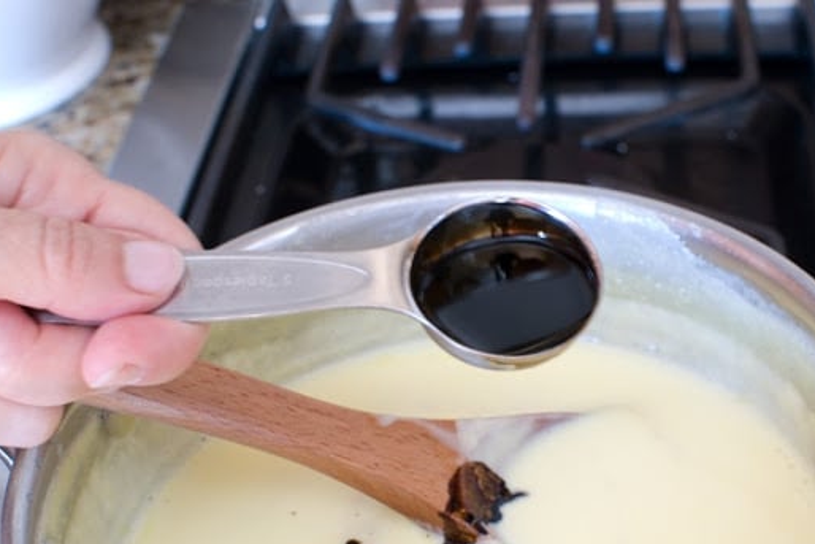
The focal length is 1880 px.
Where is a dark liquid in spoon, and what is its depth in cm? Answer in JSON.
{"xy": [508, 283], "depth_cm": 51.5}
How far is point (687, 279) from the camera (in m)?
0.556
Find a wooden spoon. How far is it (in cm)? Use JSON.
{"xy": [330, 444], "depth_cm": 50.8}
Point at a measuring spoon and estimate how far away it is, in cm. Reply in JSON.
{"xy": [427, 281], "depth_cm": 50.7}
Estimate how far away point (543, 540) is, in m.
0.526
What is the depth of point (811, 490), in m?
0.539
